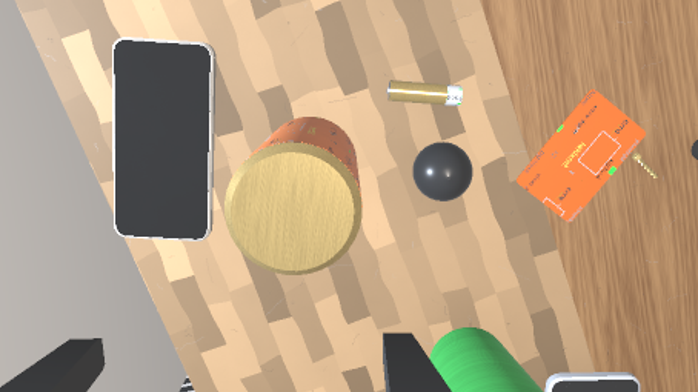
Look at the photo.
[INFO] distance camera to the phone at (x=164, y=138): 33.5 centimeters.
[INFO] TCP lateral offset to the ball at (x=441, y=171): Right 8.6 centimeters.
[INFO] required lateral move for the battery at (x=424, y=93): Right.
[INFO] hand lateral shift for the bolt at (x=638, y=157): Right 23.5 centimeters.
[INFO] delta to the cup at (x=491, y=380) (gripper frame): Right 11.2 centimeters; down 12.2 centimeters; forward 14.8 centimeters.
[INFO] claw tip to the can at (x=297, y=199) distance: 10.6 centimeters.
[INFO] the ball at (x=441, y=171) forward distance from tips along the approach axis: 18.9 centimeters.
